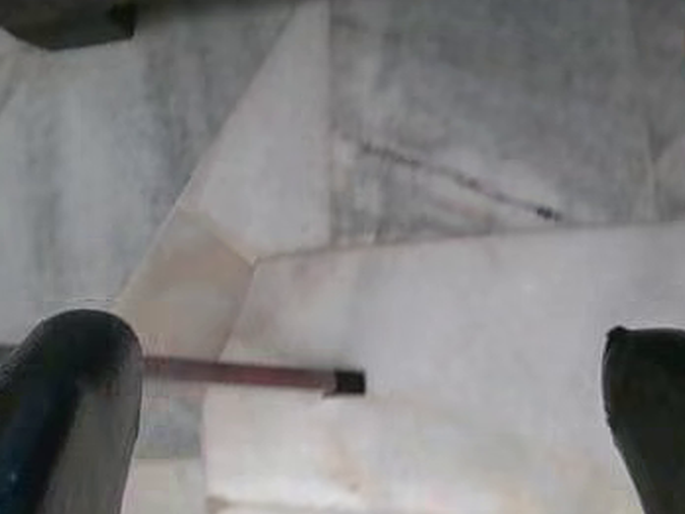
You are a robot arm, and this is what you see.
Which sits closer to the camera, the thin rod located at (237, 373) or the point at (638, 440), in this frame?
The point at (638, 440)
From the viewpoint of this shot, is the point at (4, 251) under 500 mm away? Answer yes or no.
No
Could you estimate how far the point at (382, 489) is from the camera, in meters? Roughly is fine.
0.69 m
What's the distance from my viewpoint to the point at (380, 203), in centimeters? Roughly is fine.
76 cm
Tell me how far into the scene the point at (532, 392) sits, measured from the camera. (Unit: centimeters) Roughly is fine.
68 cm
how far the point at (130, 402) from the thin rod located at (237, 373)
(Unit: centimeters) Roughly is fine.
54 cm
